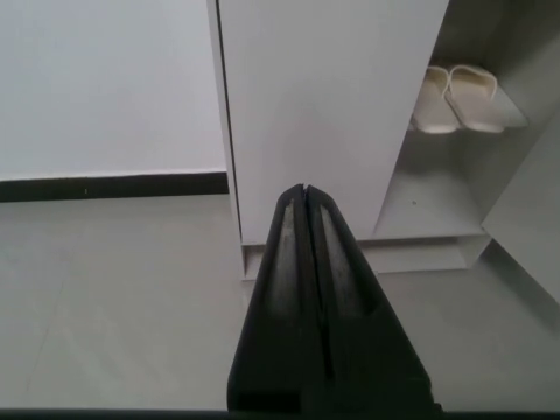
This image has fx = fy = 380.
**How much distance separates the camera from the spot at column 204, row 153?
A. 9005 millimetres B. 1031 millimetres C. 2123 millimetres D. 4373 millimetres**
B

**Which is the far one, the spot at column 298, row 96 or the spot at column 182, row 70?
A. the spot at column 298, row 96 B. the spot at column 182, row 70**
B

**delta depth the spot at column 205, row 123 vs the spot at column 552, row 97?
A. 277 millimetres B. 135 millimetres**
A

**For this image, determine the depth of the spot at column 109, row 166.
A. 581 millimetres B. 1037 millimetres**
B

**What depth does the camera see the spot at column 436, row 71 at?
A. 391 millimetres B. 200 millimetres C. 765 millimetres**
C

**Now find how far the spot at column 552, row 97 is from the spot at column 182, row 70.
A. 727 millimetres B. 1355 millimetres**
A

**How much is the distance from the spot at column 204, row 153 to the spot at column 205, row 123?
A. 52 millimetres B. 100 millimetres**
B

